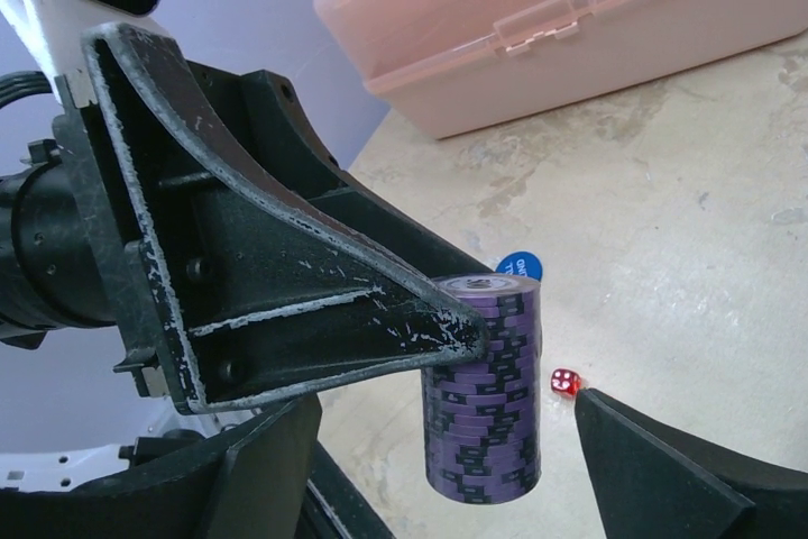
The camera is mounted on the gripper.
Q1. What's the sideways correction so the jaws line up with the blue disc?
A) left: 2.9 in B) right: 2.9 in
A1. B

Q2. The blue disc: how far in front of the fingers, along the direction the hand points?
A) 36.6 in B) 15.6 in C) 23.9 in D) 10.2 in
A2. D

